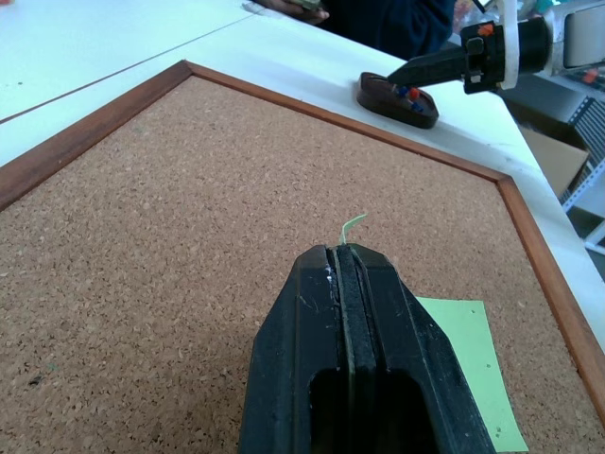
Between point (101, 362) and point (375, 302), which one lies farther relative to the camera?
point (101, 362)

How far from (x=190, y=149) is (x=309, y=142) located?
0.090 m

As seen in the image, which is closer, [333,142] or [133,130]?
[133,130]

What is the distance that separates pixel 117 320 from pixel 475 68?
1.128ft

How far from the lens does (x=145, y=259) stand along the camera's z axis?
0.151 metres

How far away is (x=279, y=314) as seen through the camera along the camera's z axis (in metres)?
0.069

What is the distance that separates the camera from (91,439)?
101 millimetres

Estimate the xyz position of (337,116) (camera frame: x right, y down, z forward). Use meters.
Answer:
(0.030, -0.095, 0.316)

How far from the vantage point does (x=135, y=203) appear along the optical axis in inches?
6.80

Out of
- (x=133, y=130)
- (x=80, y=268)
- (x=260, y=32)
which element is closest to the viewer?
(x=80, y=268)

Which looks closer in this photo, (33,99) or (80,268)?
(80,268)

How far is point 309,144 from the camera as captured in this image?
0.270m

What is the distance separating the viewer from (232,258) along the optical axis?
0.541 feet

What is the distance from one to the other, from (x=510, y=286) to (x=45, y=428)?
8.64 inches

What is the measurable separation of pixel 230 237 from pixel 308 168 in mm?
89

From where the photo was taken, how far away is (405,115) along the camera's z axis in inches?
15.19

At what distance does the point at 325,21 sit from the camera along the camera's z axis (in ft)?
2.294

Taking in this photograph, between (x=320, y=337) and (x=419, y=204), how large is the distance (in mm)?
206

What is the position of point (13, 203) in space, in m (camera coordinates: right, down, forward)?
(-0.120, -0.010, 0.153)

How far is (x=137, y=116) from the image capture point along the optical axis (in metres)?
0.231

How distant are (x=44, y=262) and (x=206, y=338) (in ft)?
0.221

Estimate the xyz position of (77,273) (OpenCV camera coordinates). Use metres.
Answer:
(-0.084, 0.017, 0.137)

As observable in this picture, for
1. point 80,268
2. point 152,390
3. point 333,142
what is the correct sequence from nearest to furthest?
point 152,390, point 80,268, point 333,142
